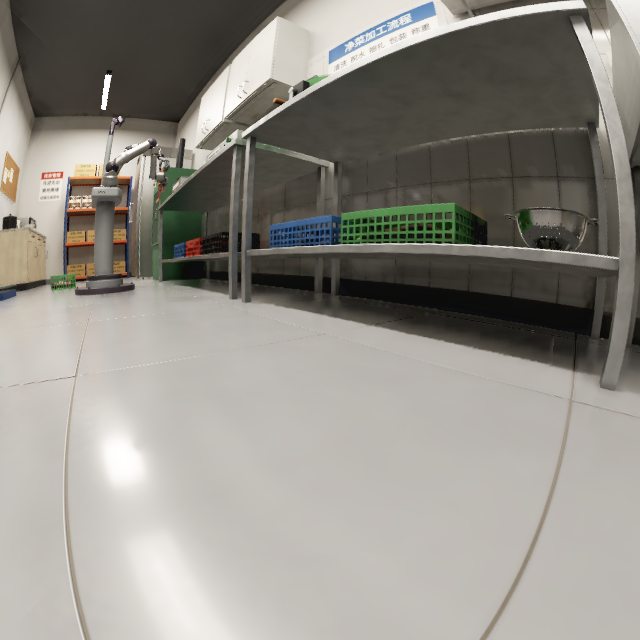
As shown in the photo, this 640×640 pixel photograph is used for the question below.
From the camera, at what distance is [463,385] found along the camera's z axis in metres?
0.446

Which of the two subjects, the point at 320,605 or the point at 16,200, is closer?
the point at 320,605

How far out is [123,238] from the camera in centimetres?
426.6

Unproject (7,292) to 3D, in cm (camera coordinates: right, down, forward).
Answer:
(-286.9, -25.2, 164.1)

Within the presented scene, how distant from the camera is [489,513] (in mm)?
179

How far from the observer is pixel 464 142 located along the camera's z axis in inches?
42.69

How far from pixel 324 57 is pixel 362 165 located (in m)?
1.097

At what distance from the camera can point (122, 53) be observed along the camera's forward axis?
2172mm

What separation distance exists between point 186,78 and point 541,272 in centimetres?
512.4

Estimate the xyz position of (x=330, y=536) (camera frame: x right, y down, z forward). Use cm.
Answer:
(0.8, 15.5, 17.4)

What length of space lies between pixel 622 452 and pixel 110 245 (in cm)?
278.0

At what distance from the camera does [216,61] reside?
9.551ft

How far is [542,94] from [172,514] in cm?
128.3

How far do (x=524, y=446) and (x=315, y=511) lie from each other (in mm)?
243

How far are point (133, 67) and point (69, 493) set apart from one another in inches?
200.70

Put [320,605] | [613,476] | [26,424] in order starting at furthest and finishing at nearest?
[26,424] > [613,476] > [320,605]

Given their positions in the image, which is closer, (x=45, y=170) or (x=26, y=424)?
(x=26, y=424)

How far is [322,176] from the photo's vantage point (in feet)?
5.650

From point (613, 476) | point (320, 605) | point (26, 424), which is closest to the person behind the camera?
point (320, 605)

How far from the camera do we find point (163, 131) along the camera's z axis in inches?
178.59

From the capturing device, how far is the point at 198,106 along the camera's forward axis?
3729 millimetres

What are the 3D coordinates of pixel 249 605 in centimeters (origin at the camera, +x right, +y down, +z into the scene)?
(-4.1, 16.6, 11.3)
